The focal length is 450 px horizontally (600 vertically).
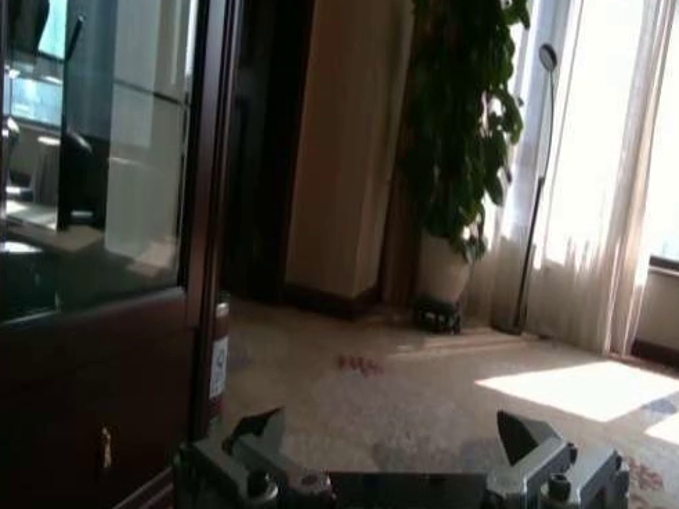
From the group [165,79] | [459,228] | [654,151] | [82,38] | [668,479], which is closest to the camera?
[82,38]

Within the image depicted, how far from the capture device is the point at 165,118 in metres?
0.903

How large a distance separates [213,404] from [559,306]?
2511 millimetres

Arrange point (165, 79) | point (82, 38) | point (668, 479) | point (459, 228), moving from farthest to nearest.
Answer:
1. point (459, 228)
2. point (668, 479)
3. point (165, 79)
4. point (82, 38)

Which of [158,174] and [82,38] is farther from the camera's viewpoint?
[158,174]

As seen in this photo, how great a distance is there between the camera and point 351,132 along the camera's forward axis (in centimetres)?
246.4

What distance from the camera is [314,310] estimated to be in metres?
2.543

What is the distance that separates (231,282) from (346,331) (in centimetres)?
72.8

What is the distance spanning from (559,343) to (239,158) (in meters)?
2.177

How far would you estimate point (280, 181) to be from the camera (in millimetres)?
2521

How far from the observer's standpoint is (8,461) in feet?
2.064

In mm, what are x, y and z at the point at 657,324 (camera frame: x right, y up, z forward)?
(2139, -352, 2858)

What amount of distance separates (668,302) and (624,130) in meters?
0.912

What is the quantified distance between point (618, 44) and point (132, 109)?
3089mm

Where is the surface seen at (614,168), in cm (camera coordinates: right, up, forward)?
(180.4, 42.5, 283.3)

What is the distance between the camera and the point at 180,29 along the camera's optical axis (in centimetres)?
90.0

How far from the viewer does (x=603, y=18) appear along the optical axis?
287.0 centimetres

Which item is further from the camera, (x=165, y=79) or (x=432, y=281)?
(x=432, y=281)

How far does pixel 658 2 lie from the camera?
2.764 metres

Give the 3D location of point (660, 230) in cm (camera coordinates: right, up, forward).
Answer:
(221.2, 12.6, 294.4)

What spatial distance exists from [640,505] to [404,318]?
1.610m

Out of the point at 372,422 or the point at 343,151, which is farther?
the point at 343,151

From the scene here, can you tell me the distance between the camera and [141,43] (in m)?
0.843
